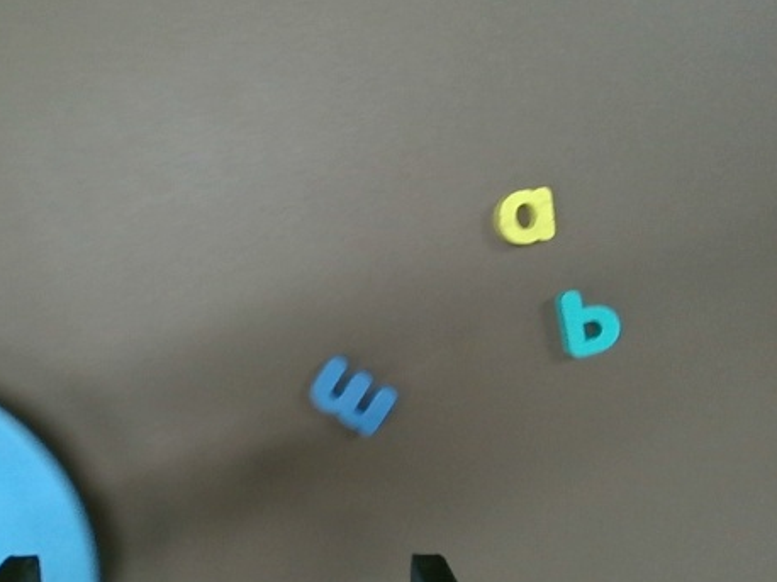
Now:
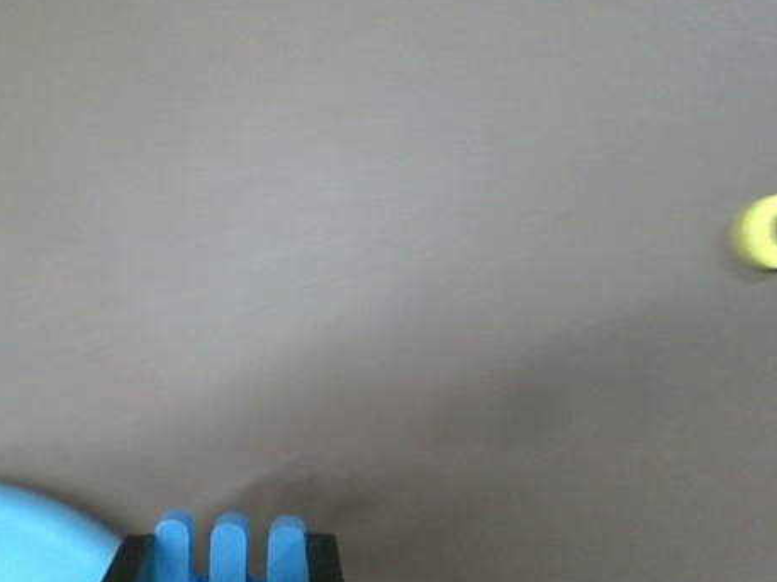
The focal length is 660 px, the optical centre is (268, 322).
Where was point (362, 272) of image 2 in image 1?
[223, 220]
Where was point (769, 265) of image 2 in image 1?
[514, 241]
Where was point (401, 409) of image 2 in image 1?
[245, 328]
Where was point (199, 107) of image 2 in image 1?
[102, 73]
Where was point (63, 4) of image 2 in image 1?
out of view
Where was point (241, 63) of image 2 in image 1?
[139, 41]
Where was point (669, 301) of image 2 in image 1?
[445, 262]
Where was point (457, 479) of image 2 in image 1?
[282, 382]
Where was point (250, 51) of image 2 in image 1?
[147, 32]
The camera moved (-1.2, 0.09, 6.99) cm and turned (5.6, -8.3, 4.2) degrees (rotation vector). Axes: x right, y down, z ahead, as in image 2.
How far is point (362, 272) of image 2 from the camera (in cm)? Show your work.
In image 1: (223, 220)
Lens distortion: small
With the camera's turn undone = (223, 220) rotated by (-5.6, 8.3, -4.2) degrees = (314, 285)
Parallax in x = 314 - 362 = -48 px
Pixels from centre = 314 - 268 = 46 px
Depth = (focal length * move right - pixels from centre * move ahead) / parallax = (660 * (-1.2) - 46 * 6.99) / (-48) = (-792 - 321.54) / (-48) = -1113.54 / (-48) = 23.2 cm
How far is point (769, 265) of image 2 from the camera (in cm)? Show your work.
In image 1: (514, 241)
Lens distortion: small
With the camera's turn undone = (514, 241) rotated by (-5.6, 8.3, -4.2) degrees = (622, 280)
Parallax in x = 622 - 769 = -147 px
Pixels from centre = 622 - 268 = 354 px
Depth = (focal length * move right - pixels from centre * move ahead) / parallax = (660 * (-1.2) - 354 * 6.99) / (-147) = (-792 - 2474.46) / (-147) = -3266.46 / (-147) = 22.2 cm
